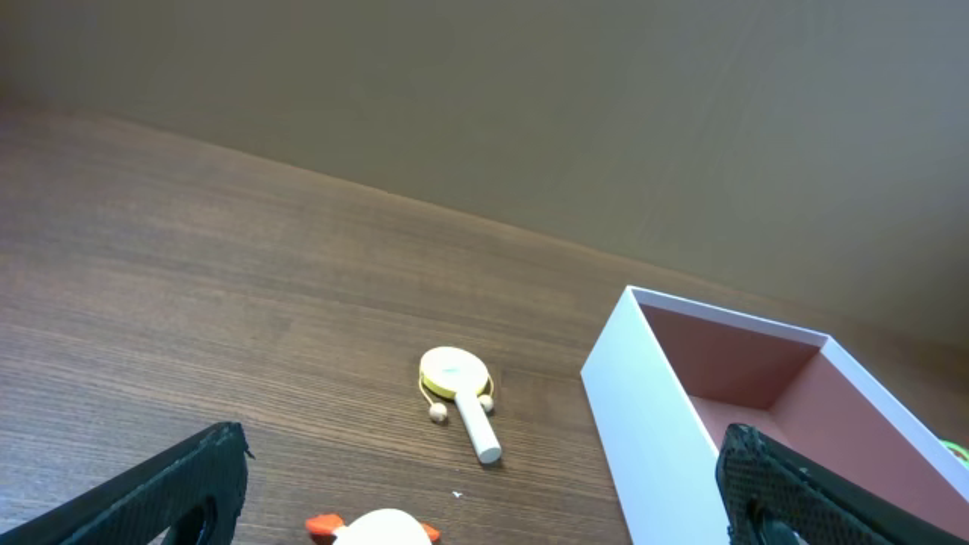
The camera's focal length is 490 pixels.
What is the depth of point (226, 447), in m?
0.088
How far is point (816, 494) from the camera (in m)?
0.068
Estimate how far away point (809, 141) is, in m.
0.572
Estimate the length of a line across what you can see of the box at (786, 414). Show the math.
Real size ≈ 21.8 cm
Endpoints: (594, 414), (912, 414)
Size in pixels = 912 - 594 = 318 px
